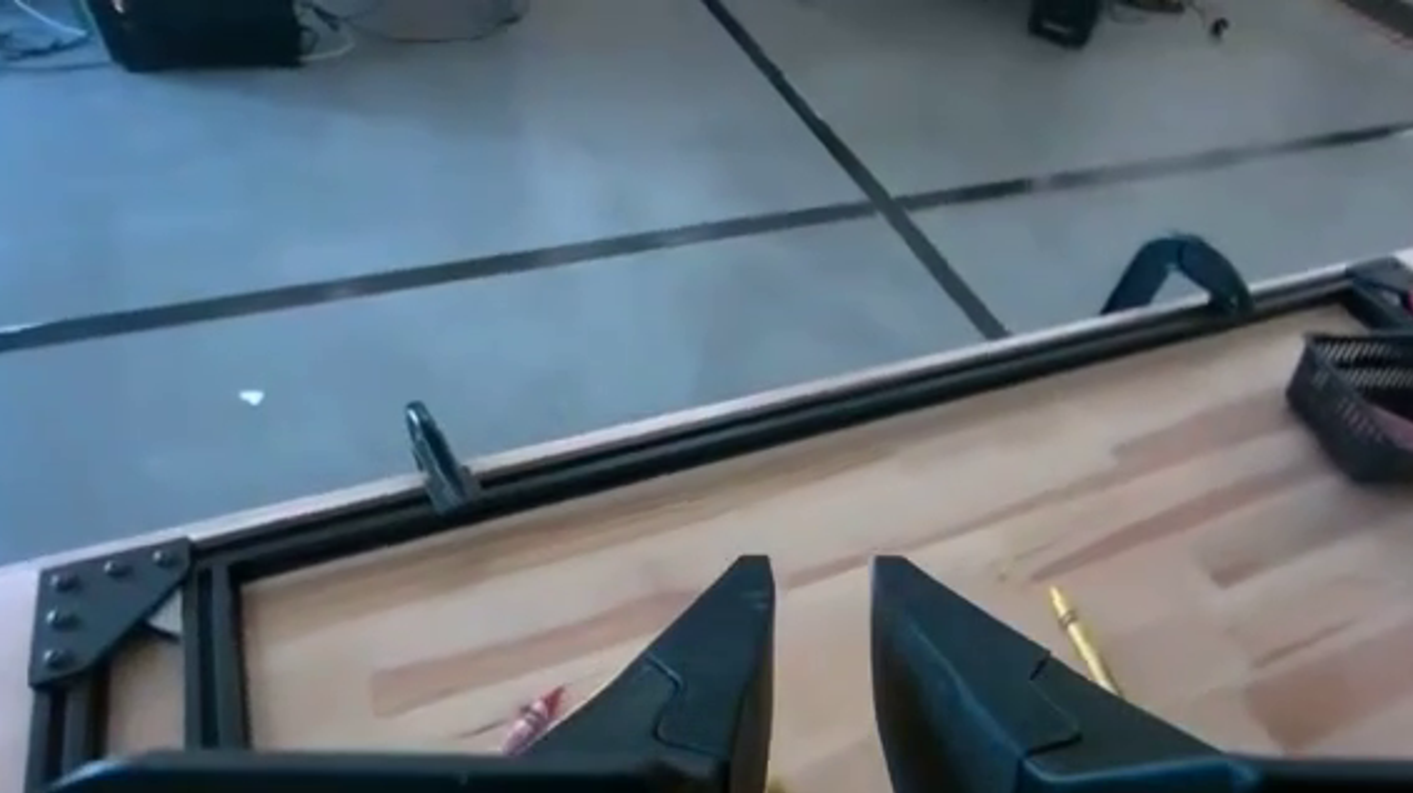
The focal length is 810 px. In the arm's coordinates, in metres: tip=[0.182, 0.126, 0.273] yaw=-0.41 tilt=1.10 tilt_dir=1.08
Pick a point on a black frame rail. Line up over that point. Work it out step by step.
Black frame rail: pixel (106, 591)
Going straight down, the gripper lands: below the picture
Offset right in the picture ≈ -0.273 m
Offset up in the picture ≈ 0.145 m
Picture right, in the arm's axes = (cos(yaw), sin(yaw)) = (cos(-0.41), sin(-0.41)) = (0.917, -0.399)
Picture up, in the arm's axes = (-sin(yaw), cos(yaw)) = (0.399, 0.917)
Move = offset right * picture right + offset up * picture up = -0.273 * (0.917, -0.399) + 0.145 * (0.399, 0.917) = (-0.192, 0.242) m
Goal = tip + move = (0.182, 0.126) + (-0.192, 0.242) = (-0.010, 0.368) m
Length of the move = sqrt((-0.192)^2 + 0.242^2) = 0.309 m
Lined up before the move (within 0.02 m)? 0.309 >= 0.02, so no
